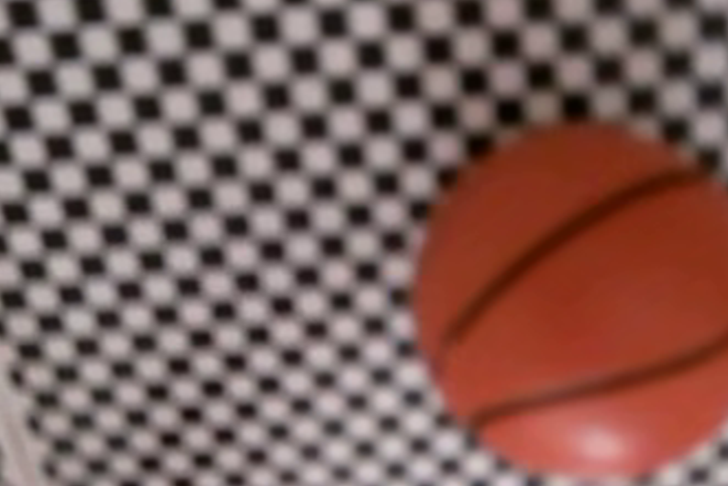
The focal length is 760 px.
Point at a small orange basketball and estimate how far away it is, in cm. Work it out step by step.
Pixel: (597, 306)
Endpoints: (513, 143), (670, 457)
Size in the image = sqrt((670 - 513)^2 + (457 - 143)^2) = 351 px
Actual size ≈ 5.6 cm
Depth = focal length * actual size / size in the image = 760 * 5.6 / 351 = 12.1 cm
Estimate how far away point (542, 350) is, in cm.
11.4
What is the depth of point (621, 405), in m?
0.111
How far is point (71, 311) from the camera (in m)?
0.168
